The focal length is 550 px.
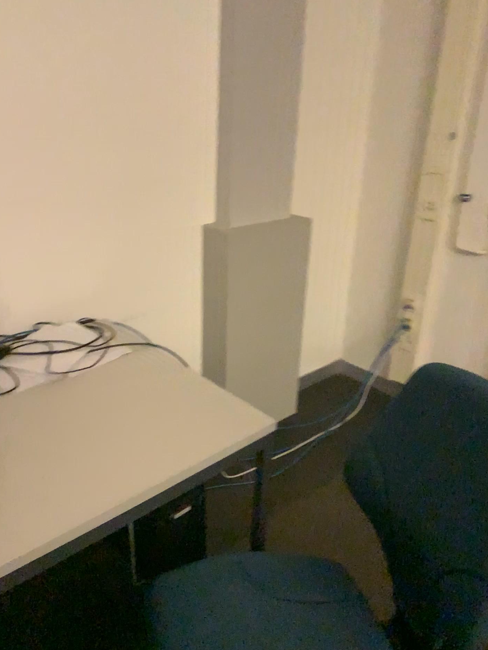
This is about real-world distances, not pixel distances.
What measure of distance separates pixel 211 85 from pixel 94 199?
61 centimetres

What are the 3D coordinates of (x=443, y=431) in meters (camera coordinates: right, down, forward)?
(0.35, 0.19, 0.98)

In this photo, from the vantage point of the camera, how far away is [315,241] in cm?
275

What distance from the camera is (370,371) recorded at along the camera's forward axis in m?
2.76

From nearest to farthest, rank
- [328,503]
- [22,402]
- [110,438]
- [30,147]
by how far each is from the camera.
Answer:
1. [110,438]
2. [22,402]
3. [30,147]
4. [328,503]

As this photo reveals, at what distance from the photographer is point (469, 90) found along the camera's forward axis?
2222mm

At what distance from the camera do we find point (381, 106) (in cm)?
253

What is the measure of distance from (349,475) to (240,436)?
28 cm

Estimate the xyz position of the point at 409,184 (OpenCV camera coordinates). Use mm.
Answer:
(742, -632, 2467)

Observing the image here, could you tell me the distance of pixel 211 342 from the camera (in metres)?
2.23

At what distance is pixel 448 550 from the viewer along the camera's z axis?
2.94ft

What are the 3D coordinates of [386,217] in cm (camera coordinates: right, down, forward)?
(69, -52, 268)

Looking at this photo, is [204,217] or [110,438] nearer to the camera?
[110,438]

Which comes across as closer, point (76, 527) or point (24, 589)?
point (76, 527)

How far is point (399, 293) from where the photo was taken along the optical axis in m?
2.63

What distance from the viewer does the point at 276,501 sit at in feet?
6.98

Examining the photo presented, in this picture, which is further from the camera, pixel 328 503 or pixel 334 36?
pixel 334 36

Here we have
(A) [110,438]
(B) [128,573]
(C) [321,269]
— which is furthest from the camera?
(C) [321,269]

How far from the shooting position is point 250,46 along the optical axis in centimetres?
194

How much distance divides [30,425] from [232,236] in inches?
43.3

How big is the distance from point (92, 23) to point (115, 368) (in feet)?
3.36

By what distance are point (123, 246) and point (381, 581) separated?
141 cm

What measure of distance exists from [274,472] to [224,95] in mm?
1479
